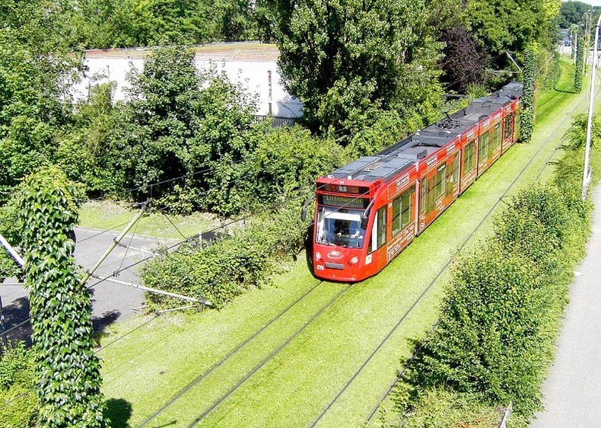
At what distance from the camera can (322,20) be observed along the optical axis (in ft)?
99.8

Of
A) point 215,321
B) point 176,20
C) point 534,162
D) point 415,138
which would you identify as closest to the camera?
point 215,321

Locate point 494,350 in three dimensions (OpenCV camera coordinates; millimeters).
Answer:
(3782, 2668, 12859)

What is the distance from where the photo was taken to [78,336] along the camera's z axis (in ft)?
37.0

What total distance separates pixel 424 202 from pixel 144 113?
14.3 metres

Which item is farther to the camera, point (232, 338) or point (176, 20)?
point (176, 20)

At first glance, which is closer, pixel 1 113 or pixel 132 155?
pixel 1 113

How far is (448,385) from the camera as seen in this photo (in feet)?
45.1

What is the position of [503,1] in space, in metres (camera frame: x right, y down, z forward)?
(16.17, -16.90, 52.50)

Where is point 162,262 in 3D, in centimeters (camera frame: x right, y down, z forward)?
(-432, 151, 2059)

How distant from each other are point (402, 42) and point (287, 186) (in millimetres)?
10040

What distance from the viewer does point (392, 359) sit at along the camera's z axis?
16.5m

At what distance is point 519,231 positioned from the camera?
18594 millimetres

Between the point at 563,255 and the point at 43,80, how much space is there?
25.6 m

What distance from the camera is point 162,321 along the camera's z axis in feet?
63.2

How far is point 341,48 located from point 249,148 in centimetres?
660

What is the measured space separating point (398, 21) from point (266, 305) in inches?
664

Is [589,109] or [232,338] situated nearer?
[232,338]

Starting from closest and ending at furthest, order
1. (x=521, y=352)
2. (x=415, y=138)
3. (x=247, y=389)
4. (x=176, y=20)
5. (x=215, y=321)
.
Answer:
(x=521, y=352) → (x=247, y=389) → (x=215, y=321) → (x=415, y=138) → (x=176, y=20)

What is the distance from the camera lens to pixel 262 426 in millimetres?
13906

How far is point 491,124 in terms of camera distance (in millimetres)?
33219

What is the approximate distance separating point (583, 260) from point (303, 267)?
31.7 ft

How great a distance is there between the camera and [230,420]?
14141 millimetres
